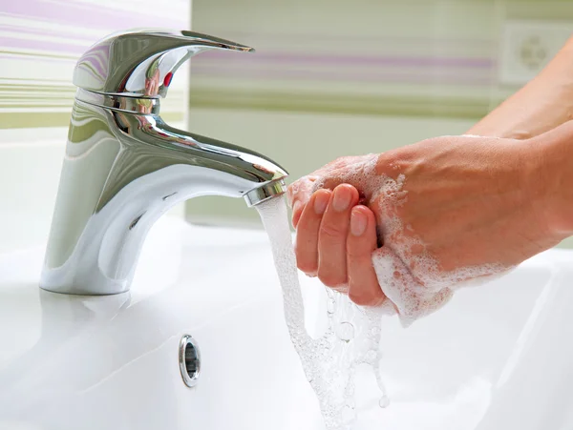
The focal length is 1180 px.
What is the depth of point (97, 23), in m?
0.847
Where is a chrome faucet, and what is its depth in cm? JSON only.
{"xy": [136, 161], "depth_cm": 68.6}
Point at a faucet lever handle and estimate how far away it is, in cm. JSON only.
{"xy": [142, 61], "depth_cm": 66.6}
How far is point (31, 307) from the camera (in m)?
0.682
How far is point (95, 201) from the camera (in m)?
0.694
